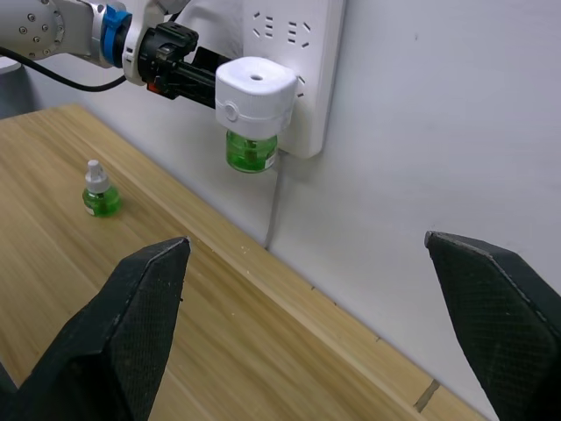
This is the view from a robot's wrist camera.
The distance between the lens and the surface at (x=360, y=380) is 36.3 cm.
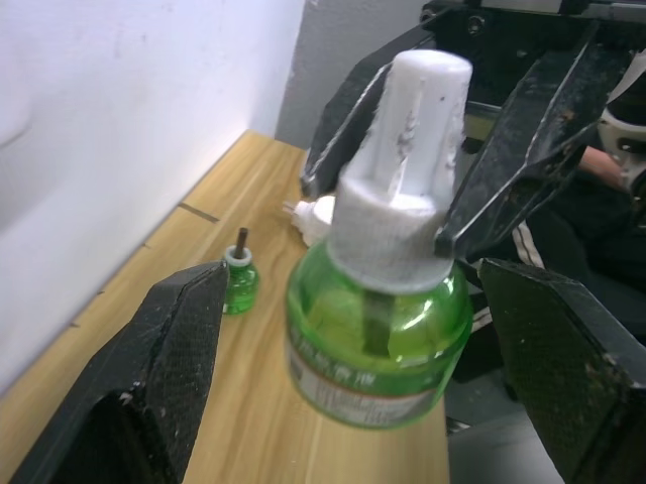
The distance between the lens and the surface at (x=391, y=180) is 7.6 cm.
